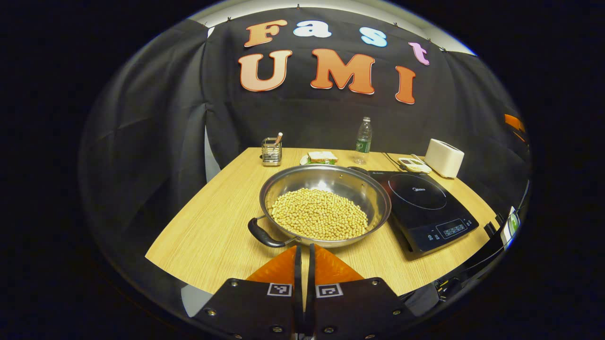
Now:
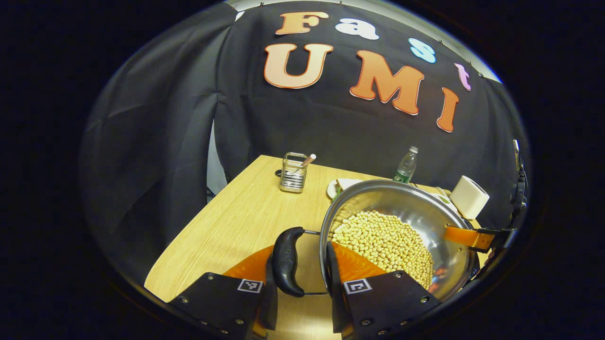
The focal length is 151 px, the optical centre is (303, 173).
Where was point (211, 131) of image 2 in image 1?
[204, 135]
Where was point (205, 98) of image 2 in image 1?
[196, 108]
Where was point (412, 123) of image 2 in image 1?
[371, 101]
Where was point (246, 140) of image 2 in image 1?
[236, 139]
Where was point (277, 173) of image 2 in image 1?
[260, 156]
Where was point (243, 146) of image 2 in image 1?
[233, 144]
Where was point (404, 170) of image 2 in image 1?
[364, 137]
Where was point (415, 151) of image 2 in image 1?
[367, 120]
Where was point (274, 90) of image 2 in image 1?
[251, 94]
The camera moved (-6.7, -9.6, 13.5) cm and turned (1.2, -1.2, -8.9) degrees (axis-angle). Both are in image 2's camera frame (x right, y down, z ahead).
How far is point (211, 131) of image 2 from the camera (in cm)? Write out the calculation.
Same point in image 1: (204, 135)
Lens distortion: too large to triangulate
Estimated depth ~ 61.7 cm
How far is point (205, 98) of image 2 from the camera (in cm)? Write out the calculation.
Same point in image 1: (196, 108)
Lens distortion: too large to triangulate
Estimated depth ~ 50.5 cm
